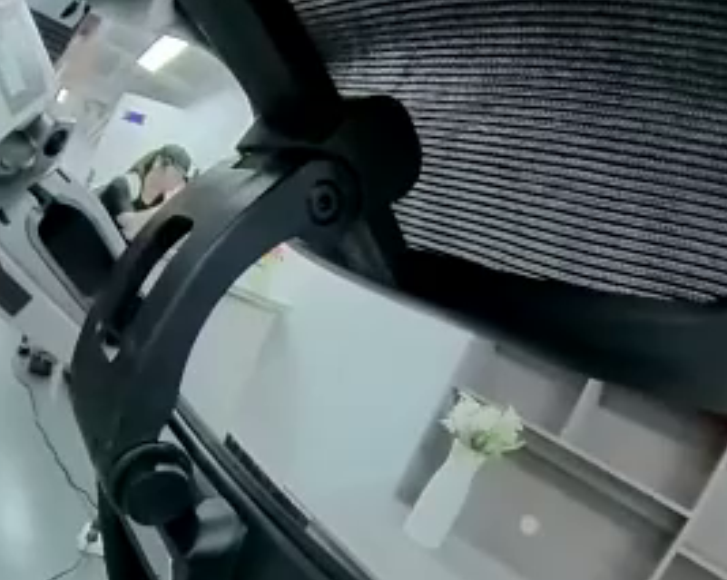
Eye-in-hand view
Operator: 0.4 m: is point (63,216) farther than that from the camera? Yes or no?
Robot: No
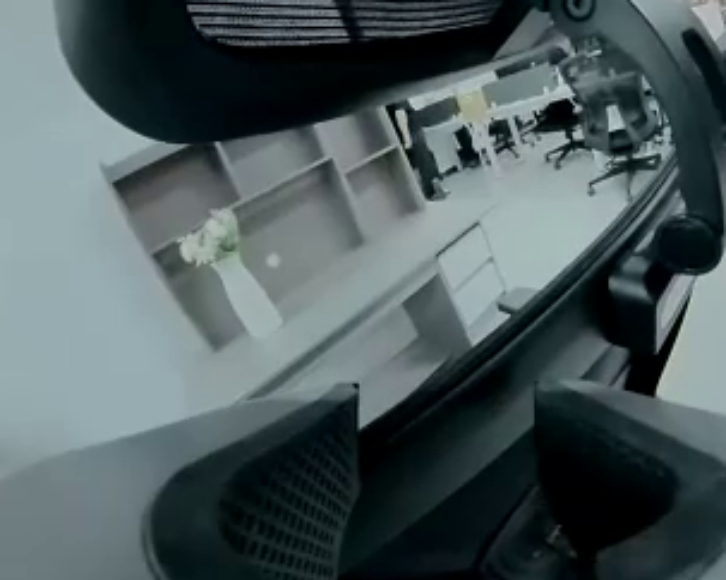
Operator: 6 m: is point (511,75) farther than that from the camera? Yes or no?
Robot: No
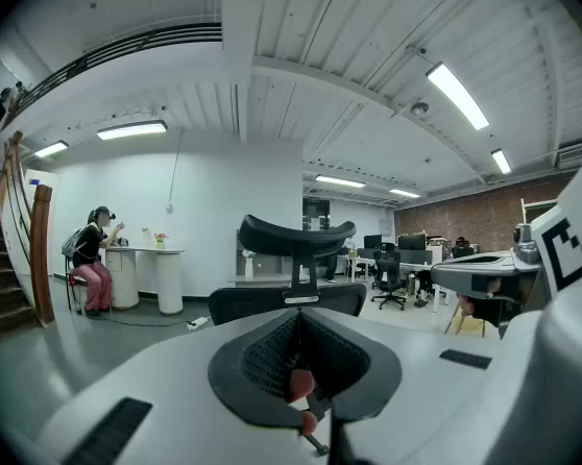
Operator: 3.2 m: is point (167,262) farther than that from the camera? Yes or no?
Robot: No
